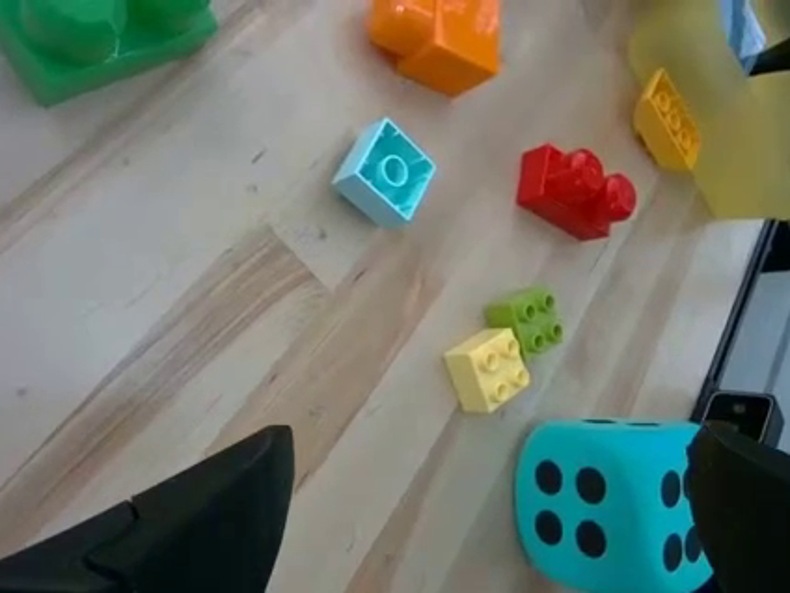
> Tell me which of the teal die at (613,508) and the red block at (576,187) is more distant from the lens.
That would be the red block.
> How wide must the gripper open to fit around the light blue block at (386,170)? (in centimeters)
3.7 centimeters wide.
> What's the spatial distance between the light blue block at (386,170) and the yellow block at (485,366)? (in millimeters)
About 99 millimeters, straight-line.
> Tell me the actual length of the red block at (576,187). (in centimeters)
Roughly 6.7 centimeters.
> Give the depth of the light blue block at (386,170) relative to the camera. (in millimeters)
262 millimeters.
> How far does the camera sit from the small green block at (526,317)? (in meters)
It's about 0.303 meters away.
